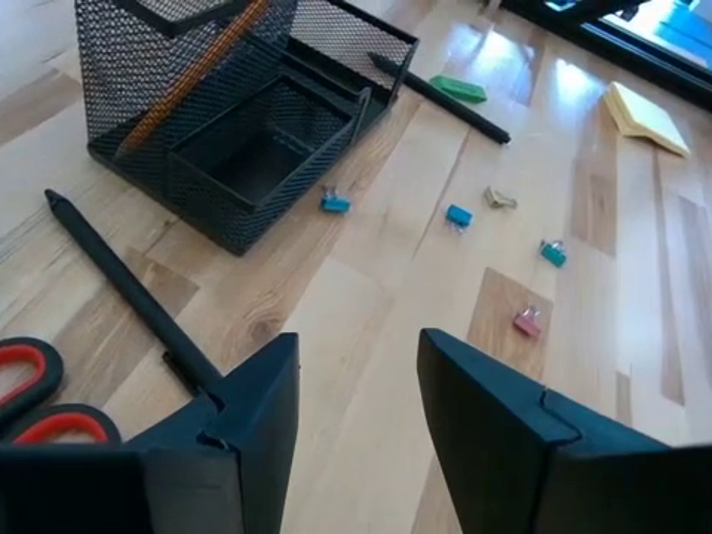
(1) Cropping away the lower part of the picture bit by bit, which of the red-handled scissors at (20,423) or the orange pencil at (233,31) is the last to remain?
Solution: the orange pencil
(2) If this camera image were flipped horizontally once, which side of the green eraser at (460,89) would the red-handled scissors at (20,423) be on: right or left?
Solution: right
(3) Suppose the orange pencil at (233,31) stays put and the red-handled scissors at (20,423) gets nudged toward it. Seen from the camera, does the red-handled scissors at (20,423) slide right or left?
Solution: right
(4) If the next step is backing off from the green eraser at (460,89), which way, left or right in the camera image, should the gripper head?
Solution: left
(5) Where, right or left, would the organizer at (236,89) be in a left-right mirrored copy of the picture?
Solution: right
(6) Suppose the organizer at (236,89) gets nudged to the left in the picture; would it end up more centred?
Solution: no
